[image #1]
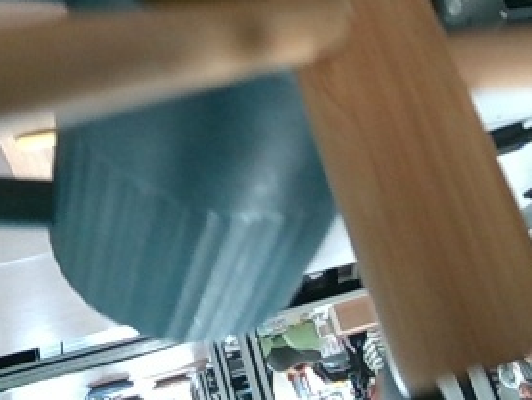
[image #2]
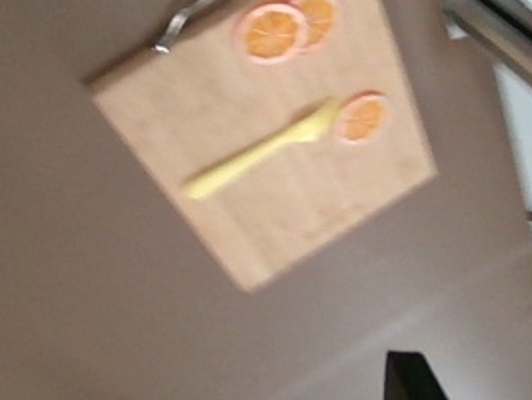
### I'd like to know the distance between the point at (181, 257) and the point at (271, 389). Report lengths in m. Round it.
Approximately 0.33 m.

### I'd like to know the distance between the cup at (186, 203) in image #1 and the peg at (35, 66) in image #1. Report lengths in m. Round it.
Somewhere around 0.06 m.

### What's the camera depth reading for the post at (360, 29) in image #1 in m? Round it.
About 0.13 m from the camera.

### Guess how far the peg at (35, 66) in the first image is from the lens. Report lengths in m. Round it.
The depth is 0.10 m.

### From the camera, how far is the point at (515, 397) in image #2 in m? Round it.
That's 1.39 m.

